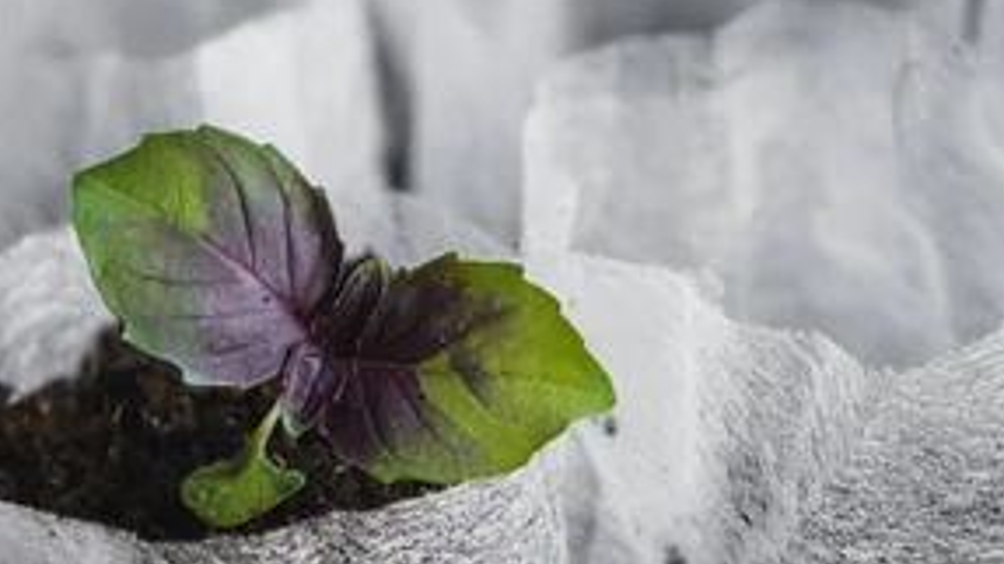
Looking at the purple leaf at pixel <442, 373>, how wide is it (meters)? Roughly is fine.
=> 0.02 metres
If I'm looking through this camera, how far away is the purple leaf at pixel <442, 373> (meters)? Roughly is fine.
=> 0.27 metres
